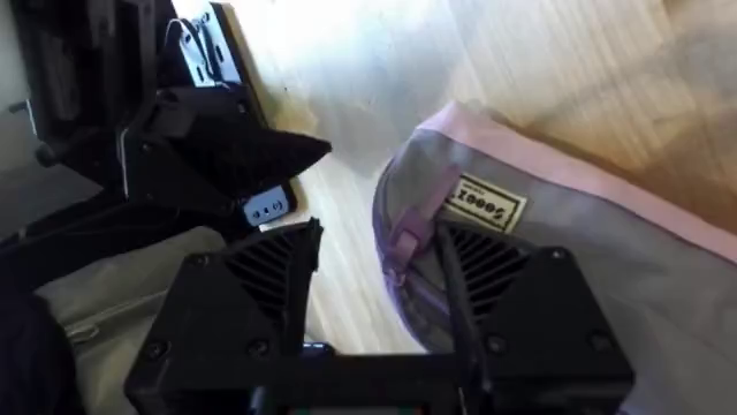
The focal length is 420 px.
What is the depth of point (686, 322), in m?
0.189
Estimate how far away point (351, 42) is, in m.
0.299
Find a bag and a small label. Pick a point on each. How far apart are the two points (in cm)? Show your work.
Bag: pixel (469, 173), depth ≈ 22.1 cm
Small label: pixel (479, 201), depth ≈ 21.8 cm
Offset in the image plane ≈ 1.5 cm
Depth offset = 22.1 − 21.8 = 0.3 cm
Straight-line distance = √(offset in the image plane² + depth offset²) = √(1.5² + 0.3²) = 1.5 cm
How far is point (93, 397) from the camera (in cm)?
84.2
